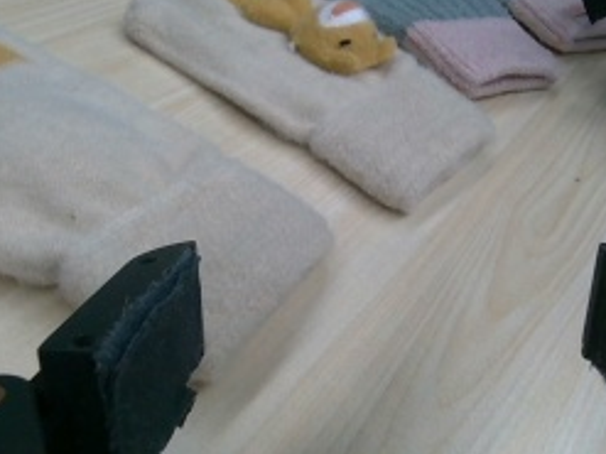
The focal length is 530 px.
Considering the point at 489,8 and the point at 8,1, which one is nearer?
the point at 8,1

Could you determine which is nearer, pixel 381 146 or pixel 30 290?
pixel 30 290

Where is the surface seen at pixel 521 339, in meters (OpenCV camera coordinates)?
(0.077, 0.040, 0.180)

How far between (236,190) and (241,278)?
36 mm

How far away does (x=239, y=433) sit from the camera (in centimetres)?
14.7

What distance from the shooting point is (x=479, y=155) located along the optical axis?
0.794ft

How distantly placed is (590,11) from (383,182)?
202 mm

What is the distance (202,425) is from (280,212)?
0.229ft

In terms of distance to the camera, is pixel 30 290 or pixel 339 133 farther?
pixel 339 133

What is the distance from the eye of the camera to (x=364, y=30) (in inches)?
9.58

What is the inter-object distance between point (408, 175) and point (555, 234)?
70 mm

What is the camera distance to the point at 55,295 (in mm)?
166

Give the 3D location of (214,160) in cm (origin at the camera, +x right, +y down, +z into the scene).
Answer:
(-3.1, -2.3, 19.2)

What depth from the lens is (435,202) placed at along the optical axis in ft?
0.713

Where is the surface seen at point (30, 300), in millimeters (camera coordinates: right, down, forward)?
(-80, 22, 163)

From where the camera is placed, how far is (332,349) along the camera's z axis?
0.167 metres

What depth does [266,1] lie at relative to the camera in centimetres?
26.5

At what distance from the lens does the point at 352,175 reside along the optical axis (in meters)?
0.213

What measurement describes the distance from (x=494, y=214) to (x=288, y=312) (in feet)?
0.334

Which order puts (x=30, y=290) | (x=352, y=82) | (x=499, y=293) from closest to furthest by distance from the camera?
1. (x=30, y=290)
2. (x=499, y=293)
3. (x=352, y=82)

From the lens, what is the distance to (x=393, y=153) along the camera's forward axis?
21.3cm

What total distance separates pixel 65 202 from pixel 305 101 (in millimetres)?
106

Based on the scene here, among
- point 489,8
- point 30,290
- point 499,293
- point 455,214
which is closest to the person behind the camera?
point 30,290
